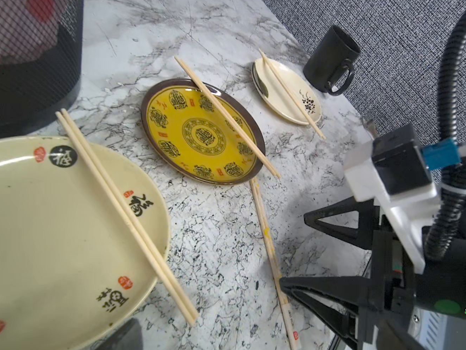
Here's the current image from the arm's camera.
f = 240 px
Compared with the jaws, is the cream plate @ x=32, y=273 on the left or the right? I'm going with left.
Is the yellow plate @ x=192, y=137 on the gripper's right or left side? Left.
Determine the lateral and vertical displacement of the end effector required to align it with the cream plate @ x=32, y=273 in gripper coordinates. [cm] It's 14.4 centimeters left and 2.2 centimeters down.
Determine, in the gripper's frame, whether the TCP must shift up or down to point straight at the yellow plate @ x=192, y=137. The gripper should go up.
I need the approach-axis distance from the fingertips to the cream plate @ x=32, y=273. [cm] 5.2 centimeters ahead.
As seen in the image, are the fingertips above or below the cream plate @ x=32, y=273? The fingertips appear below the cream plate @ x=32, y=273 in the image.
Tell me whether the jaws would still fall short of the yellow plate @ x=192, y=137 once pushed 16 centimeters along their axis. Yep
